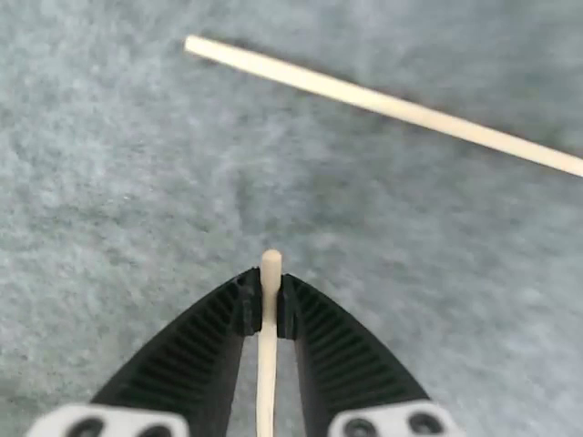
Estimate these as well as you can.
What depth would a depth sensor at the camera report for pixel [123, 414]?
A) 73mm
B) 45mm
A) 73mm
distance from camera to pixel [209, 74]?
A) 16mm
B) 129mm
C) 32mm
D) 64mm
B) 129mm
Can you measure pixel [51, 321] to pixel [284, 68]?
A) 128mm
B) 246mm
A) 128mm
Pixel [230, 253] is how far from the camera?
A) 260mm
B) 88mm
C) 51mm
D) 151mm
D) 151mm
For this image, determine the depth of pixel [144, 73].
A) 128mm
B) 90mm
A) 128mm
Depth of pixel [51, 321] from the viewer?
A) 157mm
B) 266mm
A) 157mm
